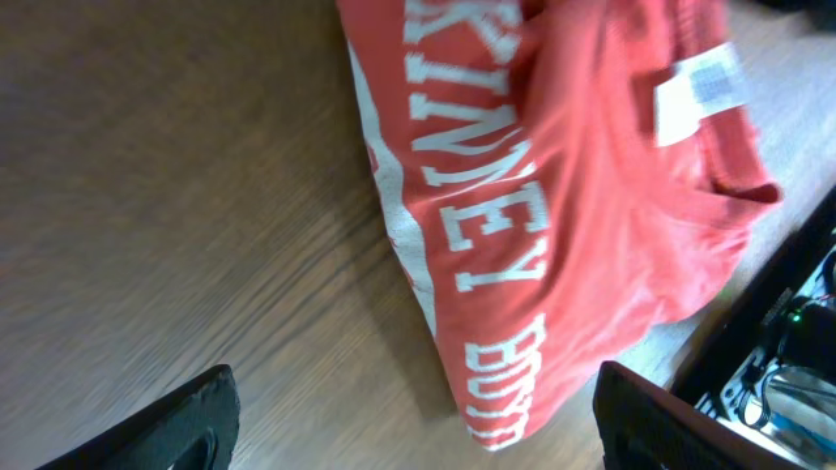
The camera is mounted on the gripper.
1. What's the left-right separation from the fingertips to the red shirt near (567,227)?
Right: 2.6 inches.
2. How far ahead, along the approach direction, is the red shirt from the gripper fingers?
4.0 inches.
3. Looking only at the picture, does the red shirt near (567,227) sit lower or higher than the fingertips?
Higher.
